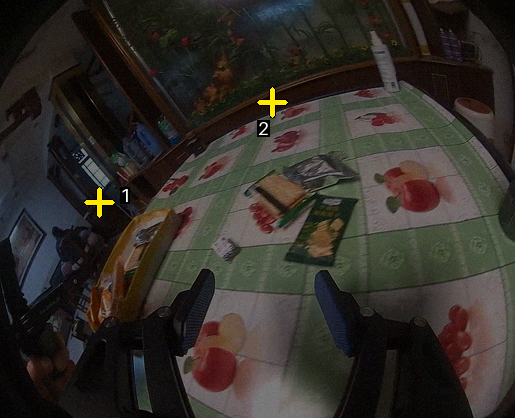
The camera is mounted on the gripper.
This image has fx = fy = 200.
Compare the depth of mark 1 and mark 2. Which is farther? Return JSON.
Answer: {"estimate": "mark 1"}
